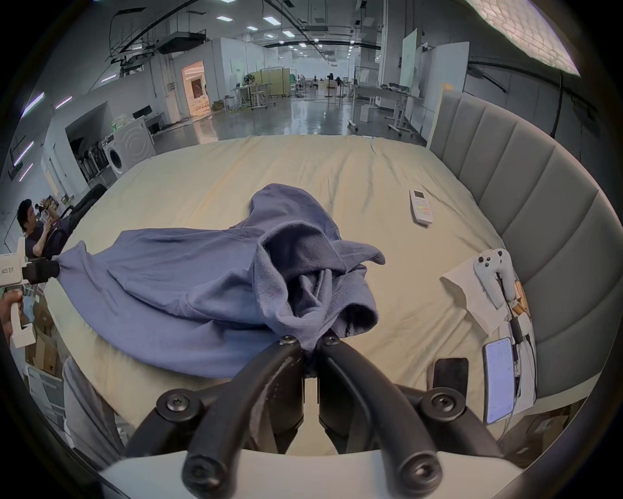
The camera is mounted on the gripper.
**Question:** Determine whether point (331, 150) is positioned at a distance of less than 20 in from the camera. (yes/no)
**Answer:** No.

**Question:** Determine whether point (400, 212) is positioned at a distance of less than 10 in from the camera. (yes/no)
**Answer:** No.

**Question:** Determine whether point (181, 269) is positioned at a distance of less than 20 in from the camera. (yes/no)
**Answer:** Yes.

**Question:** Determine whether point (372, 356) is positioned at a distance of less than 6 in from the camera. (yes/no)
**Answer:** No.

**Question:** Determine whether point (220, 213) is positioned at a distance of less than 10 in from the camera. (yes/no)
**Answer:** No.

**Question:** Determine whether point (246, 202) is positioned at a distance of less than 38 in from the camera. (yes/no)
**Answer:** Yes.

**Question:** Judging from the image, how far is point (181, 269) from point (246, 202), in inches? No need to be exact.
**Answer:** 9

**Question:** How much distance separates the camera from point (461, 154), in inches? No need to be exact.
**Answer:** 19

